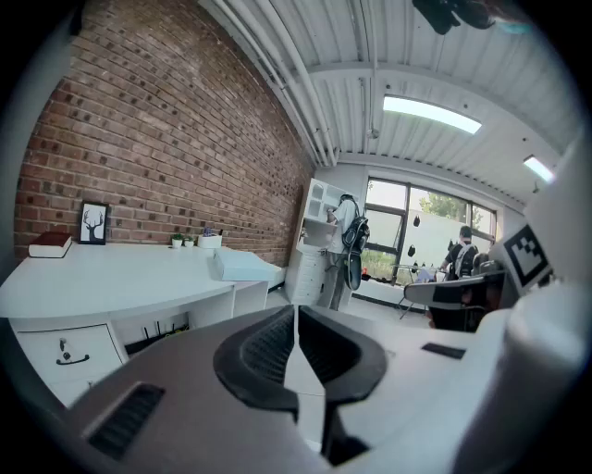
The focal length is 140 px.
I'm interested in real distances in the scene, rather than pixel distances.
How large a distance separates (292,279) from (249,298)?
1208 millimetres

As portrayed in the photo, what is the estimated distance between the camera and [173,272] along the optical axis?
1.472ft

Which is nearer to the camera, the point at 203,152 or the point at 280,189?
the point at 203,152

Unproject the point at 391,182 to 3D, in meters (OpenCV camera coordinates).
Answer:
(2.184, -1.246, 2.732)

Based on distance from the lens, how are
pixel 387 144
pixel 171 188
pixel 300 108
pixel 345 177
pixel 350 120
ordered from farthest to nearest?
pixel 345 177
pixel 387 144
pixel 350 120
pixel 300 108
pixel 171 188

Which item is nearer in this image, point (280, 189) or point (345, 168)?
point (280, 189)

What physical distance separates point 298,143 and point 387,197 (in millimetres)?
2226

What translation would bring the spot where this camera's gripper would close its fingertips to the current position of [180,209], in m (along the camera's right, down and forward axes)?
(-0.796, -0.241, 0.679)

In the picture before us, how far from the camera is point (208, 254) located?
0.825m

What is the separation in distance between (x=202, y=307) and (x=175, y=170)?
0.909m

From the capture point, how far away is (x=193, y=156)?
0.768m

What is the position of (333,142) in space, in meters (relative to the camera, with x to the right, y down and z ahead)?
(0.751, -1.926, 2.470)

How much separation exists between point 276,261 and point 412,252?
2892 millimetres

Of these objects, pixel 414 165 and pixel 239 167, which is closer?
pixel 239 167

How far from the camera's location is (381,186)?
281.8 centimetres

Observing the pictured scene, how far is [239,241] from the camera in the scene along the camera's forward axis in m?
1.387

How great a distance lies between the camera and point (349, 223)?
1.628 meters

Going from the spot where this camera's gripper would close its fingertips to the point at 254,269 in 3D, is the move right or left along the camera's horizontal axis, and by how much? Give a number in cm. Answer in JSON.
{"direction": "left", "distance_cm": 19.2}

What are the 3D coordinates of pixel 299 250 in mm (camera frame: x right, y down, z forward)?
(44, 201, 2099)

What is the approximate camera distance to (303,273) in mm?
1895

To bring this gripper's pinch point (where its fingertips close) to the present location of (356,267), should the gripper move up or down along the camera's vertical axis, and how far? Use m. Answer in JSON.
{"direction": "down", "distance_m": 0.308}

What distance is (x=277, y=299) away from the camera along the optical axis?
1.993m

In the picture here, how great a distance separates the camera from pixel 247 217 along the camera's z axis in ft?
4.686

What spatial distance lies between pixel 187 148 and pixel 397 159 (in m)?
3.438

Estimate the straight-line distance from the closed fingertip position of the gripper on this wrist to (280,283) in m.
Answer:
2.467

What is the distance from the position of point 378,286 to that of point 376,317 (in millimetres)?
795

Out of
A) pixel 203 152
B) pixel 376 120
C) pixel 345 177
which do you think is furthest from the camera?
pixel 345 177
